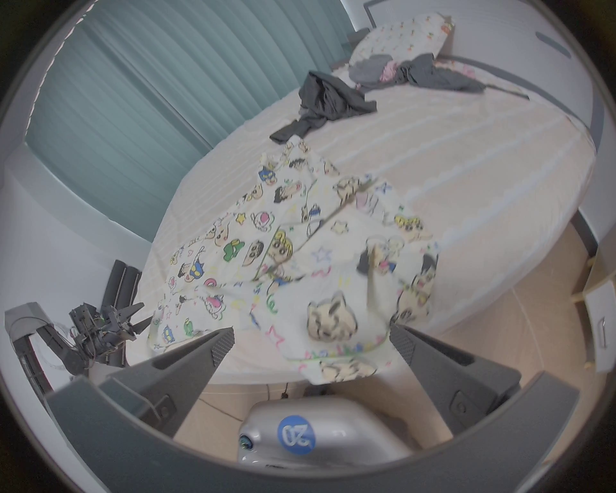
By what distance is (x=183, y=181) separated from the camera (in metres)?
1.096

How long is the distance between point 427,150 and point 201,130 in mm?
1719

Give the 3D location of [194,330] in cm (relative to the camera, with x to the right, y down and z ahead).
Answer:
(-19.7, 14.6, 23.6)

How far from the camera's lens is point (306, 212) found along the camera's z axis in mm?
251

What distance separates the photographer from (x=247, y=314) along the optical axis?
8.31 inches

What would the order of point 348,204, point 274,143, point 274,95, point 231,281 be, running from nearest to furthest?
1. point 348,204
2. point 231,281
3. point 274,143
4. point 274,95

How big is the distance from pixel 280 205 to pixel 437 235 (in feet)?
0.831

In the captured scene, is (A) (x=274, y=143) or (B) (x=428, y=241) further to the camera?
(A) (x=274, y=143)

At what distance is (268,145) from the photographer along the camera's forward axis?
50.1cm

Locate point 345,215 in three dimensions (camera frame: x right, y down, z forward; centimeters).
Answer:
(5.2, -4.3, 22.7)

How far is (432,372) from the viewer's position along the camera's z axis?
0.158ft

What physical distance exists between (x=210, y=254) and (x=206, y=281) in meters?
0.059

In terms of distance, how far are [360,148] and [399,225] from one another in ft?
0.661

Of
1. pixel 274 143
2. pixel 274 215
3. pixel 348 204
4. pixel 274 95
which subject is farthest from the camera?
pixel 274 95

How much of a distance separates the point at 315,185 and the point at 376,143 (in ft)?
0.520

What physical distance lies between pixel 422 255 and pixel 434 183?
0.115 metres

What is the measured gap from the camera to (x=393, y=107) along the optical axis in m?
0.314

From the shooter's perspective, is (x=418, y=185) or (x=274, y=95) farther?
(x=274, y=95)

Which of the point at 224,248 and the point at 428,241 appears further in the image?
the point at 224,248

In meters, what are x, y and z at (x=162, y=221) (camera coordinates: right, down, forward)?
(-0.951, -0.161, 0.860)

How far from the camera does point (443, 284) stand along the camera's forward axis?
0.143 meters

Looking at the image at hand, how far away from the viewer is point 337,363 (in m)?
0.137

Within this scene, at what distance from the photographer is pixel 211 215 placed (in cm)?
45.4
